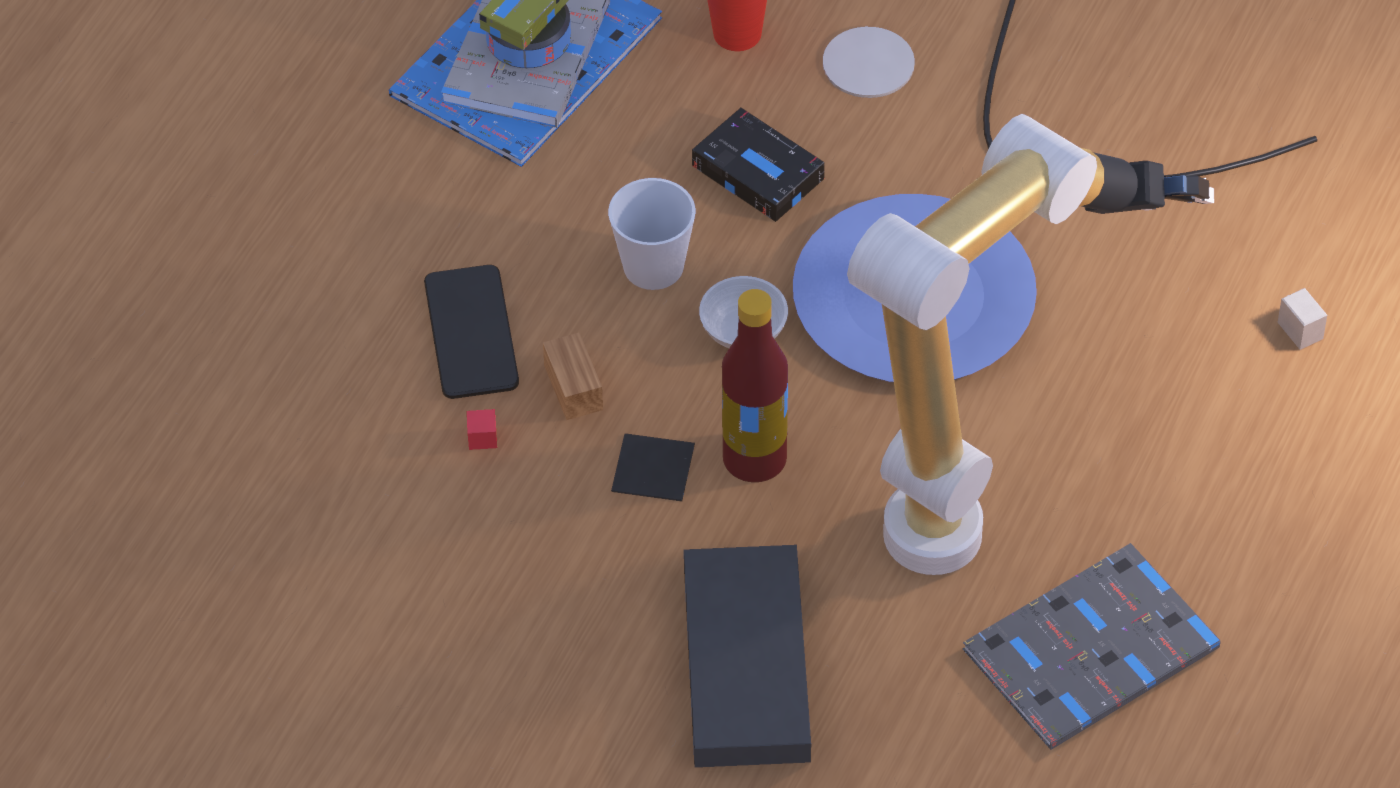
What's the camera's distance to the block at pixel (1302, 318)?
3.94 meters.
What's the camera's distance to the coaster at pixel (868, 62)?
4.19 meters.
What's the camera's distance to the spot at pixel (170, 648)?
3.77 meters.
